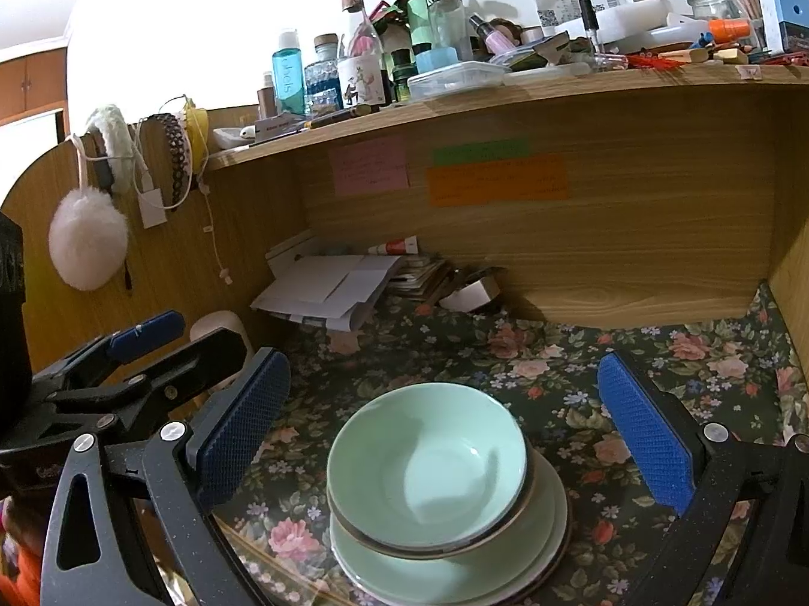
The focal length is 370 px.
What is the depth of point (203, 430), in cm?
6.2
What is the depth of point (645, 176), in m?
0.433
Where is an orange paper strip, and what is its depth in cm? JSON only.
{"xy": [537, 176], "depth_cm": 49.4}
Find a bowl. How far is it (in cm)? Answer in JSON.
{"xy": [427, 466], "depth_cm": 27.3}
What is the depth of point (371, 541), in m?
0.181
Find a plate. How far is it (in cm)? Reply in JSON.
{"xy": [480, 566], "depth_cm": 19.4}
